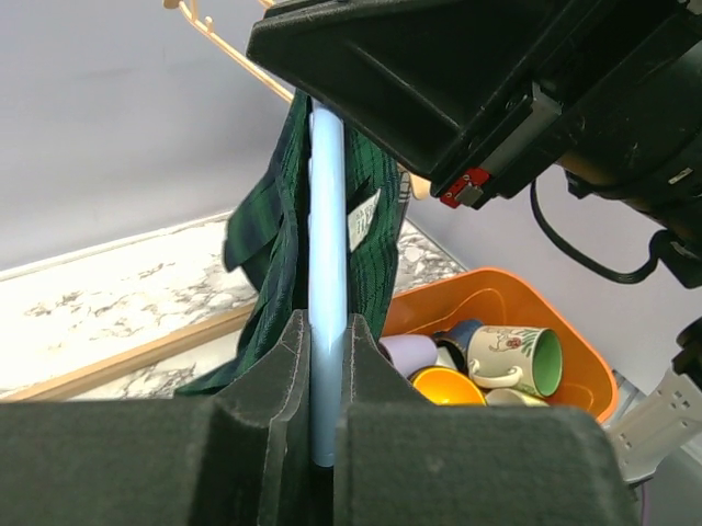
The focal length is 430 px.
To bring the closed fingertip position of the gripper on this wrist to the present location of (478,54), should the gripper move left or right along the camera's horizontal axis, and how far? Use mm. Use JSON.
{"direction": "right", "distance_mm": 44}

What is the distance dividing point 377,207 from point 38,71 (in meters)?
0.594

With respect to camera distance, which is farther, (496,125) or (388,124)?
(388,124)

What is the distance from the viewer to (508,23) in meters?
0.121

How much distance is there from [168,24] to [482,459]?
2.398 feet

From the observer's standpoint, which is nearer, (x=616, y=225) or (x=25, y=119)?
(x=25, y=119)

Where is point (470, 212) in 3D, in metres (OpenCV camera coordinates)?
(0.265, -0.128, 0.982)

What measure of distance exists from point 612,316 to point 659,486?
291 millimetres

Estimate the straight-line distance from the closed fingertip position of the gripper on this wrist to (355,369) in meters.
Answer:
0.057

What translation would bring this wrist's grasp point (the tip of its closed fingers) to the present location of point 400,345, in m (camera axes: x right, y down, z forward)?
(0.075, 0.095, 0.483)

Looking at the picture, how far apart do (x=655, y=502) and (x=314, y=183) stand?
0.832 m

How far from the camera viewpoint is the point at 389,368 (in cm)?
9.4

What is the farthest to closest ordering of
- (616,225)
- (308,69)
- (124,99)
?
(616,225) → (124,99) → (308,69)

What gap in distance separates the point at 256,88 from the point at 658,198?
2.445 feet

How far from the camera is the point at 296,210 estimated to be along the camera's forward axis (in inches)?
6.63

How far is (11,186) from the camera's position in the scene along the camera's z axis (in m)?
0.611

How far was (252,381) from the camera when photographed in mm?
86

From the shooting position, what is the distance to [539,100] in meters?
0.122

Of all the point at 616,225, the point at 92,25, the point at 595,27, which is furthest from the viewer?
the point at 616,225

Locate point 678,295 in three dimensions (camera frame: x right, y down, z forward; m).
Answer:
(0.549, 0.046, 0.719)

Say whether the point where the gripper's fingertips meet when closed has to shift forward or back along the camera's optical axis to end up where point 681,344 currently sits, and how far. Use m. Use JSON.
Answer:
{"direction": "forward", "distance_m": 0.255}

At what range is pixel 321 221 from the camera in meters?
0.137

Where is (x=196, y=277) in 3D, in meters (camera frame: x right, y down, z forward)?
(-0.281, 0.017, 0.766)

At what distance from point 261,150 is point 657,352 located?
0.846m

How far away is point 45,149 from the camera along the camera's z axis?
23.92 inches

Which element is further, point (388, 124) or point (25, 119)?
point (25, 119)

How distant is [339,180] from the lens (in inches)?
5.67
